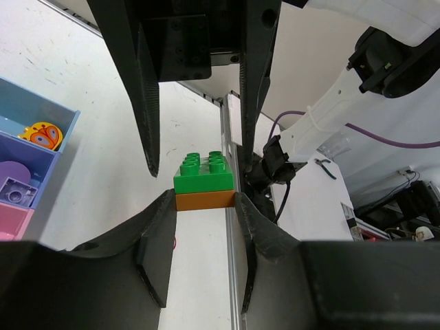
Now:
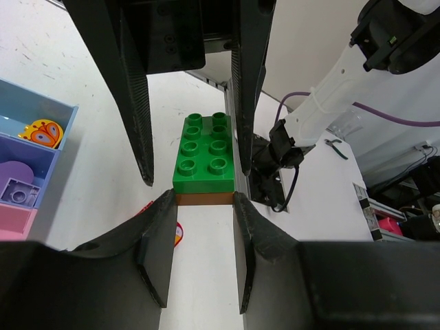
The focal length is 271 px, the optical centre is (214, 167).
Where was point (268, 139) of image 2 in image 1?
[261, 155]
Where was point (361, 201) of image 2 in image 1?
[348, 220]
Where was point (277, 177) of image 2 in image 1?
[267, 194]
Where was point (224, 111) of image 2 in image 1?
[219, 125]
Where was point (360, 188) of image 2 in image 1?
[348, 208]
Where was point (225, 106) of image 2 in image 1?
[221, 120]
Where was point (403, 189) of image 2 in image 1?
[387, 212]
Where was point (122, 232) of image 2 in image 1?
on the gripper
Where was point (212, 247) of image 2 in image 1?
[204, 259]
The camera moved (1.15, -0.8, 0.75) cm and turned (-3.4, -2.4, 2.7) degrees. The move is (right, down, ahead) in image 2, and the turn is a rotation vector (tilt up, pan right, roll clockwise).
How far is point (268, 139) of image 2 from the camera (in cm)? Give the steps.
Same point in image 1: (261, 155)
Lens distortion: small
With the camera's turn undone = (261, 155) rotated by (3.4, 2.4, -2.7) degrees = (272, 136)
Shift in x = 272 - 268 = 4 px, too small to triangulate
Depth by eye ~ 73.2 cm
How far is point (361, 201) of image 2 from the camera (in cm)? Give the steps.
Same point in image 1: (348, 220)
Lens distortion: small
With the camera's turn undone = (348, 220) rotated by (3.4, 2.4, -2.7) degrees = (363, 198)
Shift in y = 198 - 201 = -3 px, too small to triangulate
Depth by eye ~ 88.5 cm
